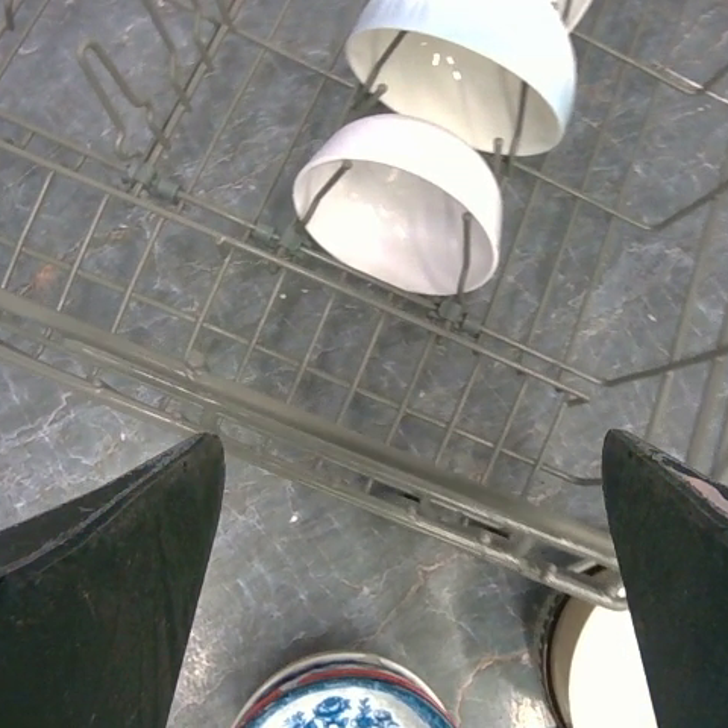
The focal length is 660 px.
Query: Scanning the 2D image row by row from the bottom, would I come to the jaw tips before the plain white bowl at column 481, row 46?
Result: yes
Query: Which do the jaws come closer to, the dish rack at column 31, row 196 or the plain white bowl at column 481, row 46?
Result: the plain white bowl
